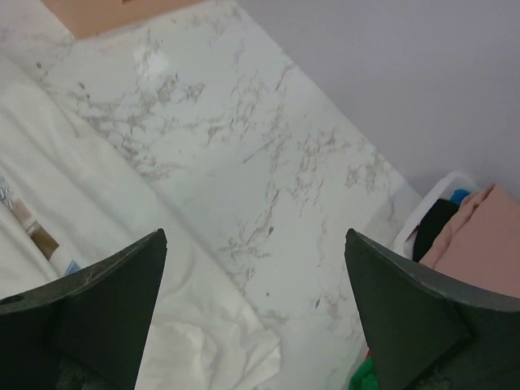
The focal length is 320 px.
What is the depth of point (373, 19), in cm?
52.4
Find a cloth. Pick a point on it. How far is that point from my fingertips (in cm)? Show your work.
Where the fingertips would meet: pixel (254, 240), depth ≈ 14.9 cm
Cloth: pixel (432, 223), depth ≈ 50.6 cm
Ahead = object depth − fingertip depth = 50.6 − 14.9 = 35.7 cm
Right of the fingertips ≈ 28.2 cm
Down from the fingertips ≈ 2.4 cm
Distance = √(ahead² + right² + down²) = √(35.7² + 28.2² + 2.4²) = 45.6 cm
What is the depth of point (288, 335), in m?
0.435
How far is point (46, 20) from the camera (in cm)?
49.1
